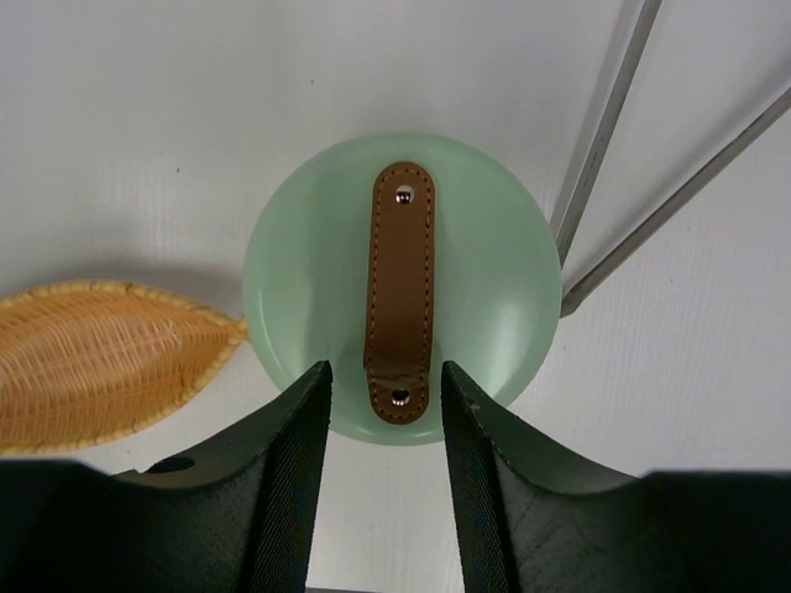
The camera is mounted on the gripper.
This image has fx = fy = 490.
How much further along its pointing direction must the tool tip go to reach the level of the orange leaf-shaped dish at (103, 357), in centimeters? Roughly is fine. approximately 10 centimetres
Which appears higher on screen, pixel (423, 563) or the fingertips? the fingertips
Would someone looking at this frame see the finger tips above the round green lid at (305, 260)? no
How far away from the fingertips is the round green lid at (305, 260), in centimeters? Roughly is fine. approximately 4 centimetres
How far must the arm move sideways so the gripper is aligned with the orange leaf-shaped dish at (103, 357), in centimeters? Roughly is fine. left: 19 centimetres
